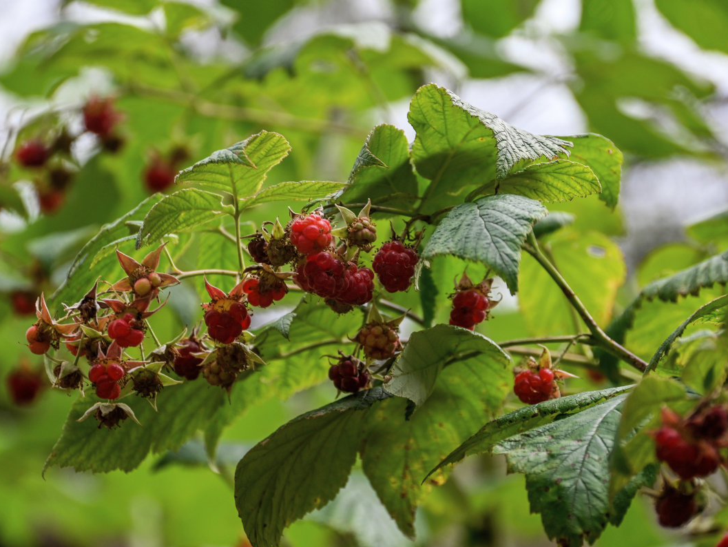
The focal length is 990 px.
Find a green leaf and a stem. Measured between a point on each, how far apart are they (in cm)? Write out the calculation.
Green leaf: at (526, 421), depth ≈ 32.4 cm
Stem: at (583, 310), depth ≈ 34.4 cm
Gap in the image plane ≈ 4.3 cm
Depth gap = 34.4 − 32.4 = 2.0 cm
Distance = √(gap in the image plane² + depth gap²) = √(4.3² + 2.0²) = 4.7 cm
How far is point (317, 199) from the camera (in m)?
0.330
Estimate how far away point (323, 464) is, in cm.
36.4
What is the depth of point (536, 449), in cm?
30.7
